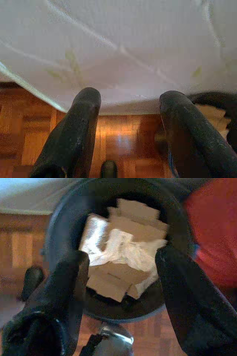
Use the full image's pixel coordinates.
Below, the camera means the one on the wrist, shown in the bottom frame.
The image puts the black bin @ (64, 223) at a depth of 355 mm.
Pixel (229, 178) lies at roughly 233 mm from the camera.
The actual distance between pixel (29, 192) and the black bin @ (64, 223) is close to 187 mm.
